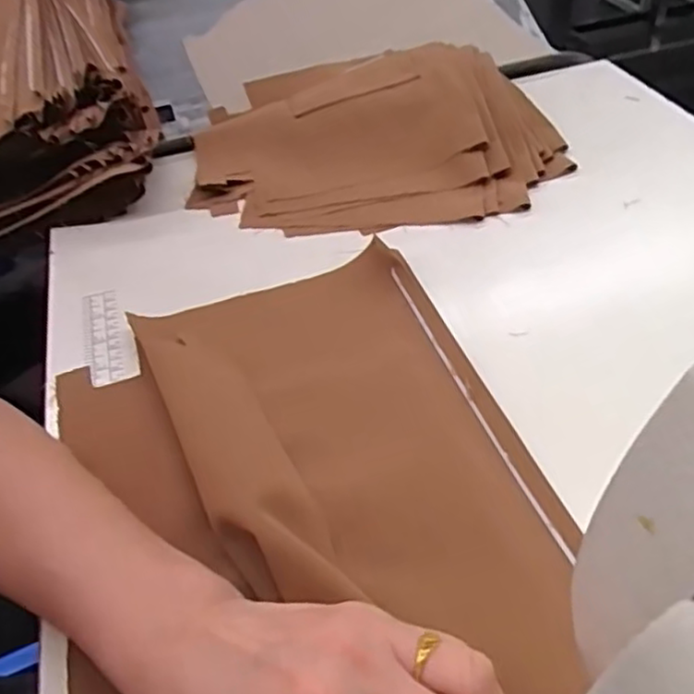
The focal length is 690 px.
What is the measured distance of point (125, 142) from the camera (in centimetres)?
54.9

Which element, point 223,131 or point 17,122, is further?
point 223,131

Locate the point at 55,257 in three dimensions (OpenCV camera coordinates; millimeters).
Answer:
(-217, -66, 516)

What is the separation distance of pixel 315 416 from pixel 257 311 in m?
0.103

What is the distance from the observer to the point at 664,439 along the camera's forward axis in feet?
0.361

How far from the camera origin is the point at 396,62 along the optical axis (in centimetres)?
61.3

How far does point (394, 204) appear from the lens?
538 mm

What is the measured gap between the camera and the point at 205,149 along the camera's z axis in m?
0.601

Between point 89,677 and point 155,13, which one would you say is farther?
point 155,13

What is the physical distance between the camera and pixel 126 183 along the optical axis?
1.749 feet

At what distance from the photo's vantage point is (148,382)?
41.0 cm

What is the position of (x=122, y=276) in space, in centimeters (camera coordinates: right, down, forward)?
(-15.9, -5.0, 48.7)

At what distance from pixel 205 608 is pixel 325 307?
23.1 cm

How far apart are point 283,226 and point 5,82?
0.255m

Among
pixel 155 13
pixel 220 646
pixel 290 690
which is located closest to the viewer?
pixel 290 690

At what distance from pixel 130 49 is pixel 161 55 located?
36 mm

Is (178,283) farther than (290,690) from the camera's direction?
Yes

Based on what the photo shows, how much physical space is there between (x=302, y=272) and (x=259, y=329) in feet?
0.212

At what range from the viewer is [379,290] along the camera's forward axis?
454 millimetres

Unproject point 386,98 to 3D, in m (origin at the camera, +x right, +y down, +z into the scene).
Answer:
(0.033, -0.212, 0.588)

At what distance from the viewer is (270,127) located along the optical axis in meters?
0.599

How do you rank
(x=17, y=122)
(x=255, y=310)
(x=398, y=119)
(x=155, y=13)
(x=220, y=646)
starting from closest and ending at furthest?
(x=220, y=646)
(x=255, y=310)
(x=17, y=122)
(x=398, y=119)
(x=155, y=13)

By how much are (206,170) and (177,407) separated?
274mm
